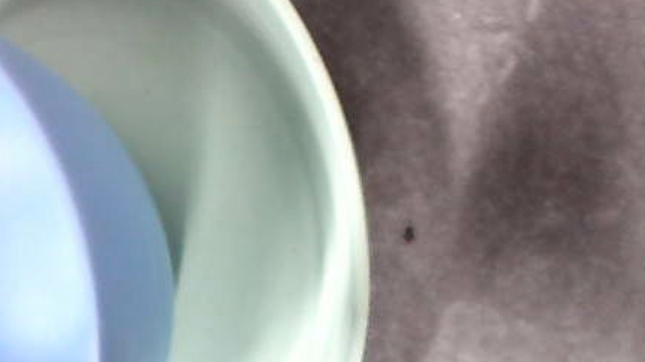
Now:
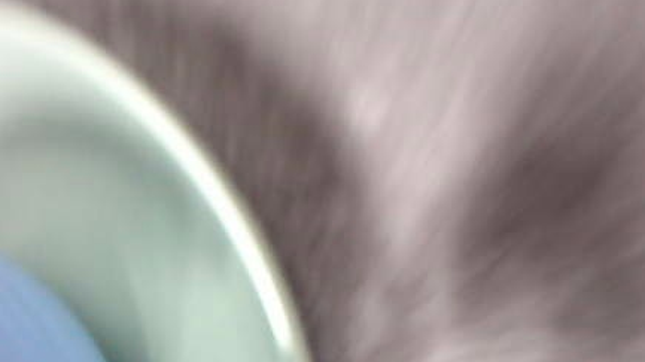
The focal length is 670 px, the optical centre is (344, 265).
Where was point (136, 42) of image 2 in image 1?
out of view
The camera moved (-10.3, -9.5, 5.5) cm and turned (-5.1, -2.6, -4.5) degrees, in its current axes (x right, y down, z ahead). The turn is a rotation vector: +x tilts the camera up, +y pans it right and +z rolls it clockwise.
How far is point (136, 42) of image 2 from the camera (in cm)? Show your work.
In image 1: out of view, so can't triangulate
Depth ≈ 16.5 cm
